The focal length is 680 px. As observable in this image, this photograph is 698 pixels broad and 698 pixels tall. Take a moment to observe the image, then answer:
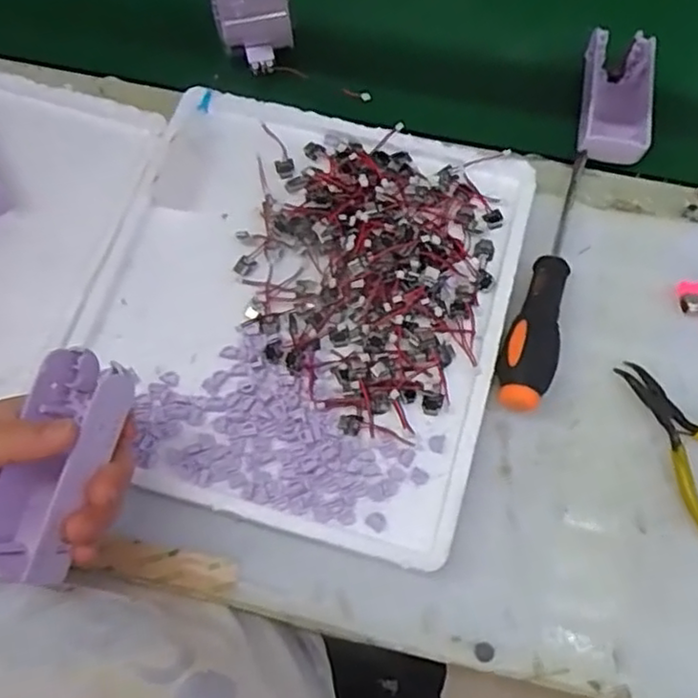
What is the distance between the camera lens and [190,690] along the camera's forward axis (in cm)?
26.4

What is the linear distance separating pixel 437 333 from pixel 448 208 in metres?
0.089

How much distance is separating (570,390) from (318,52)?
12.64 inches

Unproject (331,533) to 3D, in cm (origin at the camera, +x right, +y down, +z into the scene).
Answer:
(-1.0, 10.4, 38.5)

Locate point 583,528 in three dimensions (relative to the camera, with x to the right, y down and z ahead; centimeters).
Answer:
(13.7, 10.5, 39.8)

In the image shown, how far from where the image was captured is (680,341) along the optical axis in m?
0.437

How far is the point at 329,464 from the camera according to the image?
15.62 inches

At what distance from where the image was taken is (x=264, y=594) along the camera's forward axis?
1.283ft

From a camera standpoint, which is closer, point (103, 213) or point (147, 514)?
point (147, 514)

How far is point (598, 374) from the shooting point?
1.402 ft

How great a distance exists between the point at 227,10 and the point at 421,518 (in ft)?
1.256

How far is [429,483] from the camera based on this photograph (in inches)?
15.58

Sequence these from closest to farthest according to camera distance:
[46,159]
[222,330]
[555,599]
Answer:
[555,599]
[222,330]
[46,159]

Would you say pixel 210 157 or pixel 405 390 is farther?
pixel 210 157

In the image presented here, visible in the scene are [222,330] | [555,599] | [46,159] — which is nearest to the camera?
[555,599]

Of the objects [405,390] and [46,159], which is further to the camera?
[46,159]

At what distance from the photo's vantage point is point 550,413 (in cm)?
42.0

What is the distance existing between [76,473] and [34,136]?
0.950ft

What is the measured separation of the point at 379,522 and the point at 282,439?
7.4 centimetres

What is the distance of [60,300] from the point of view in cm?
43.6

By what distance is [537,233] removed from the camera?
0.452 meters

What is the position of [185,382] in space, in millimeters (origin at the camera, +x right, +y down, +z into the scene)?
(-100, 21, 417)

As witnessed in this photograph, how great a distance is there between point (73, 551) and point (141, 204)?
235 millimetres
